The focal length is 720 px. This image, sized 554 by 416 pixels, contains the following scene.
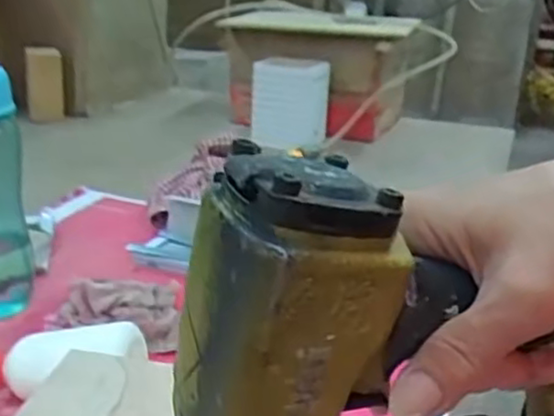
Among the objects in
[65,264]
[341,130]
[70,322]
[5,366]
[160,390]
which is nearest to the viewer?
[160,390]

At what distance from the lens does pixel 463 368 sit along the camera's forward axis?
242mm

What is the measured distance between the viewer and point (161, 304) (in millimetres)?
687

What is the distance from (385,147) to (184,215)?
25.40 inches

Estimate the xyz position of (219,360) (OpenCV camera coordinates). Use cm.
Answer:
(-1.8, 4.7, 22.0)

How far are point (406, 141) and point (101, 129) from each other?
59.3 centimetres

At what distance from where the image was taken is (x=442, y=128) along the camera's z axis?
1531 mm

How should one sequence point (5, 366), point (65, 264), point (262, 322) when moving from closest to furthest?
point (262, 322) → point (5, 366) → point (65, 264)

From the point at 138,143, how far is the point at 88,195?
409mm

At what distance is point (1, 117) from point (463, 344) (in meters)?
0.52

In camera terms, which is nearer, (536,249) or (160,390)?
(536,249)

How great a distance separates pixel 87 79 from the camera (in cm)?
153.8

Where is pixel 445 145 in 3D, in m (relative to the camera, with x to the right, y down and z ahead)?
(0.339, -0.126, 1.456)

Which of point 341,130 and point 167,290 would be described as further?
point 341,130

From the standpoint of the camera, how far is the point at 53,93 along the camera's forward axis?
142.8 cm

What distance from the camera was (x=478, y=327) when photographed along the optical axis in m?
0.24

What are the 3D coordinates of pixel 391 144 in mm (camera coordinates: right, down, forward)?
(225, -125, 1417)

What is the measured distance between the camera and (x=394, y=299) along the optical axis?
225 millimetres

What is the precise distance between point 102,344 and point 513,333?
38.2cm

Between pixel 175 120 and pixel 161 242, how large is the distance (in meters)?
0.68

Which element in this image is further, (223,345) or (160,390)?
(160,390)

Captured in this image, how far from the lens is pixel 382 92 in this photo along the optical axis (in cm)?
132.8

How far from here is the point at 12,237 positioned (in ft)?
2.34
